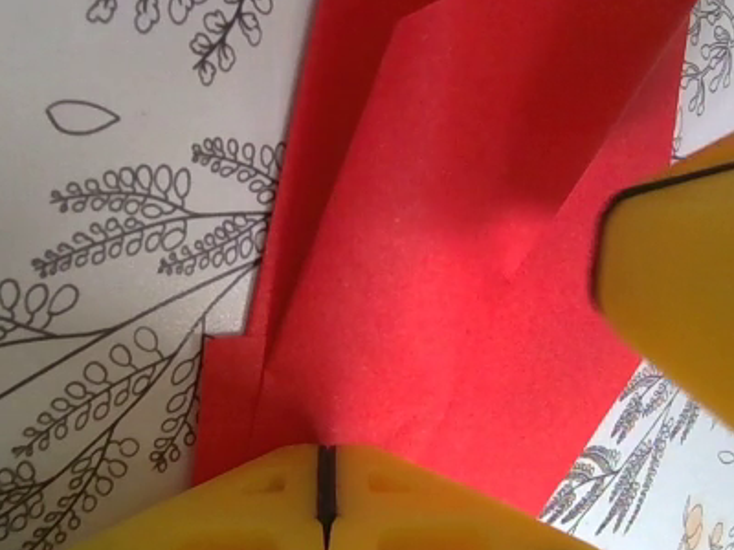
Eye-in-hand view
**Question:** What's the along-axis gap between the gripper tips and the creased paper near (470, 145)?
**Answer:** About 0.029 m.

**Question:** On which side, left or right, of the fingers is the creased paper near (470, 145)?
**Answer:** Right.

**Question:** wrist camera: gripper needs up or down to point at the creased paper near (470, 145)?
**Answer:** Up.

